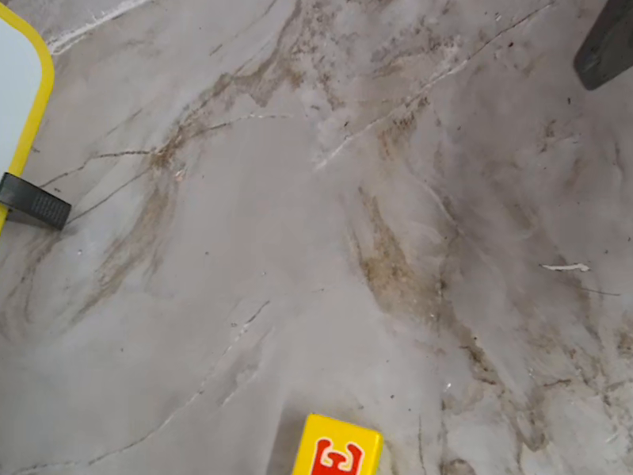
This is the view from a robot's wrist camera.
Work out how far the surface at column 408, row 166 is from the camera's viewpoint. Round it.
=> 25 cm
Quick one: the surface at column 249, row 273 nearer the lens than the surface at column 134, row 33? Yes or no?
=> yes
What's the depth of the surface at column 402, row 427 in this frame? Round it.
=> 21 cm
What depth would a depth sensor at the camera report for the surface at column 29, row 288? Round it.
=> 26 cm
